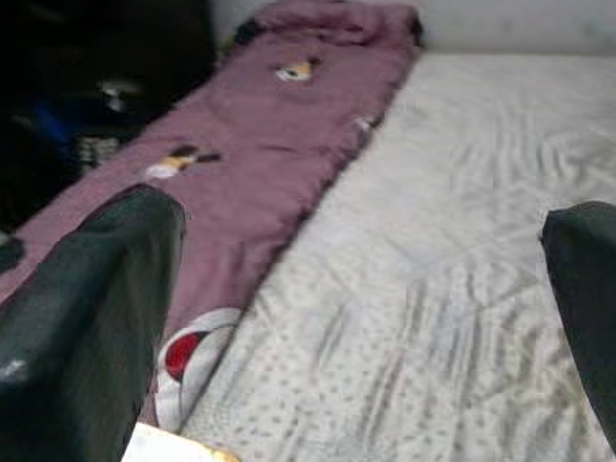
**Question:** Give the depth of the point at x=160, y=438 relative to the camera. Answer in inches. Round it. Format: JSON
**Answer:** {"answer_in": 19}

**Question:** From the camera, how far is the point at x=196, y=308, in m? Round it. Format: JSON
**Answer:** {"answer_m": 0.60}

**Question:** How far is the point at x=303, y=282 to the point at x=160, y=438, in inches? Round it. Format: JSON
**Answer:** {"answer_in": 9}

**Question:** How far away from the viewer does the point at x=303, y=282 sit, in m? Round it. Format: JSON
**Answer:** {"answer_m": 0.66}

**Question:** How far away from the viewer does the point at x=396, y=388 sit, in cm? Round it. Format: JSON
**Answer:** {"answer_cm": 52}

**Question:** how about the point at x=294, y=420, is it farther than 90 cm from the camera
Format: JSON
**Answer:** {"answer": false}

